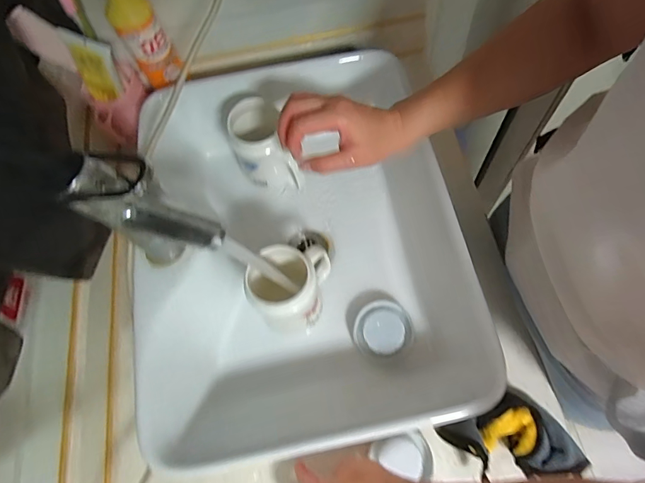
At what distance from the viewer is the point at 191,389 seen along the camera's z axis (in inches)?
18.95

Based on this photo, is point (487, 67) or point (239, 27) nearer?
point (487, 67)

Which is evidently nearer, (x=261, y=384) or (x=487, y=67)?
(x=487, y=67)

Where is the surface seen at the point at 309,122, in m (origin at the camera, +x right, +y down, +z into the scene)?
(-0.012, -0.117, 0.395)

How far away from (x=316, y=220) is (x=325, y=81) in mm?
205

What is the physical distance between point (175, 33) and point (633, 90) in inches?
25.02

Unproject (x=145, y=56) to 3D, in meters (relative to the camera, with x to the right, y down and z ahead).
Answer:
(-0.244, -0.257, 0.566)

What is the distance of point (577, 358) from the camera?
38.0 cm

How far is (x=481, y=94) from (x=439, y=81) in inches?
1.72

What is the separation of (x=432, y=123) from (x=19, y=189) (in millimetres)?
380

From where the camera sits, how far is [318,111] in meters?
0.40

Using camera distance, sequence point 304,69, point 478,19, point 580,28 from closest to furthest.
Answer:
point 580,28 → point 304,69 → point 478,19

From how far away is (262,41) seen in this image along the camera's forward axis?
668mm

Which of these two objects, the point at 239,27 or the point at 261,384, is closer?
the point at 261,384

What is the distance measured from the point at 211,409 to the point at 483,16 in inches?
32.96

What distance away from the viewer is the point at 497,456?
1.584ft

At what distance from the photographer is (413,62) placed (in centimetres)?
77.5

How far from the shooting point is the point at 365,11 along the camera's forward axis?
65.6 cm

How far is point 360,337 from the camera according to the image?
512 millimetres

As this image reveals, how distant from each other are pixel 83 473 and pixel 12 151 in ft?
1.19

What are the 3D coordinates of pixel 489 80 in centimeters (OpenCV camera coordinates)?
(16.6, -16.0, 38.9)

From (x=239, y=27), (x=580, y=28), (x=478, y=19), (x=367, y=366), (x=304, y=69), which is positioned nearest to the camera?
(x=580, y=28)

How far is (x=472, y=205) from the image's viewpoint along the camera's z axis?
50.53 inches
